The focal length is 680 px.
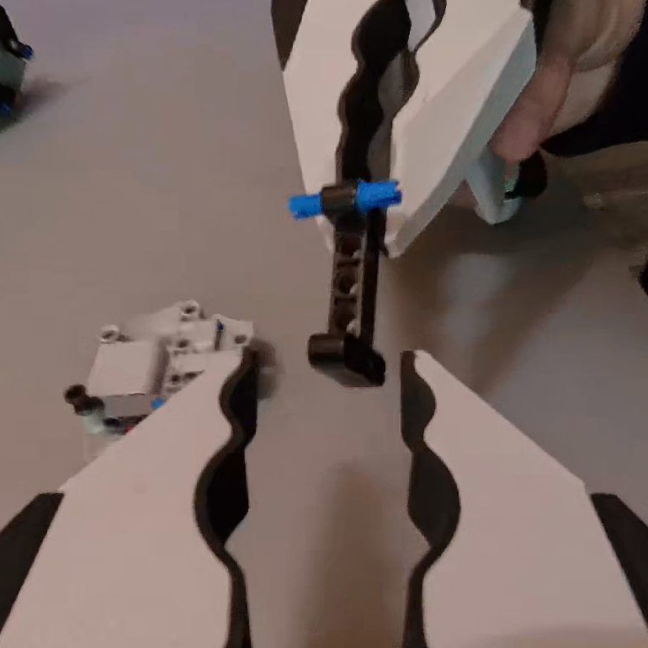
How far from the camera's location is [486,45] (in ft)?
0.538

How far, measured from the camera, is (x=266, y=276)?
0.281m

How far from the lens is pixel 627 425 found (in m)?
0.214

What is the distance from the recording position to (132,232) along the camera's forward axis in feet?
1.014

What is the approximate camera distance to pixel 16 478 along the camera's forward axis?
0.216 meters

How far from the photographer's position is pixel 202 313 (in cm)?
25.2

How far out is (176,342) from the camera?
0.794 ft

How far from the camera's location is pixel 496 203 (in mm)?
200

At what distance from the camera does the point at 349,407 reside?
0.228m
